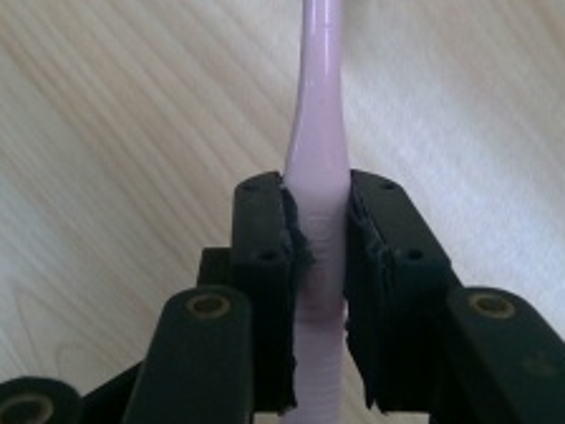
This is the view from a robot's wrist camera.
From the viewpoint, point 142,213 is farther than point 399,377 by approximately 129 millimetres.
From the lens, the pink toothbrush seen at 321,99 is about 87 millimetres away.
Between the pink toothbrush seen at 321,99 and point 8,61, the distance is 175 millimetres.
From where the picture was taken, point 475,256 is about 203 millimetres away.
The estimated depth of point 243,304 from the camera is 72 millimetres.
